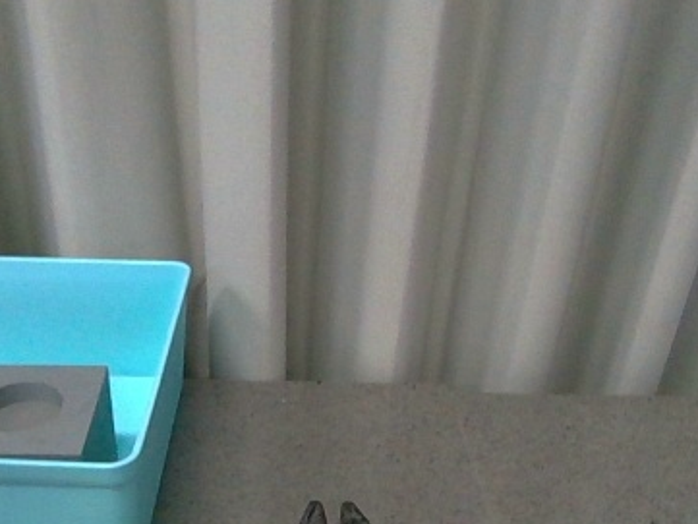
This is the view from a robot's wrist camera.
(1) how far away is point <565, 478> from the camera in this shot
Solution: Around 53.3 centimetres
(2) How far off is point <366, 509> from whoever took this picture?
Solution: Around 48.3 centimetres
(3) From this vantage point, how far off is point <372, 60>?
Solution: Around 54.9 centimetres
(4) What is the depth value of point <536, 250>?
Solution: Around 61.4 centimetres
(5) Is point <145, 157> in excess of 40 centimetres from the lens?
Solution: Yep
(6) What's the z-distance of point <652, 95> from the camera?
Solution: Around 59.1 centimetres
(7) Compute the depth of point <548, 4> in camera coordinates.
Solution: Around 55.4 centimetres
